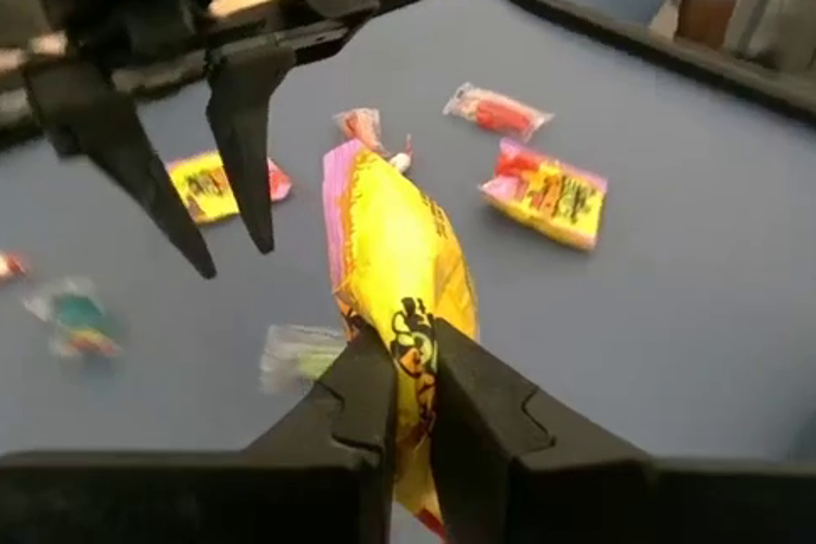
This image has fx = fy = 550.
> Suppose a depth sensor's output is colored so far things are bright and near things are dark. Which of the candy at (544, 191) or the yellow packet at (397, 264) shows up brighter?
the candy
> A guess about which side of the candy at (544, 191) the yellow packet at (397, 264) is on turned out correct. Which side was guessed, left or right?
left
> If the yellow packet at (397, 264) slid into the candy at (544, 191), which way would the candy at (544, 191) get knocked from the camera's view, right or left?
right
> In 'the candy at (544, 191) is ___ the camera than the yellow packet at (397, 264)', which phrase, closer to or farther from, would make the sentence wrong?
closer to
